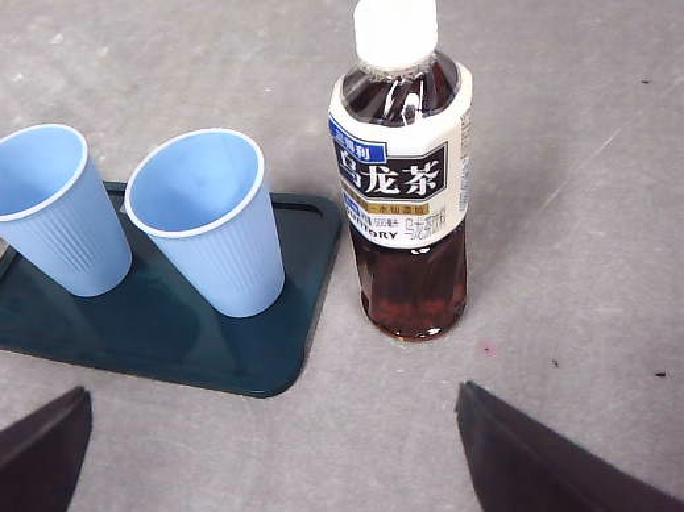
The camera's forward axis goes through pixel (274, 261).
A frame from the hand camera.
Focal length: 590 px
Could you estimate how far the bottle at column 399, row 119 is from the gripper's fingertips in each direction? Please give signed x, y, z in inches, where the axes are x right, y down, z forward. 1.9, -3.4, 4.4
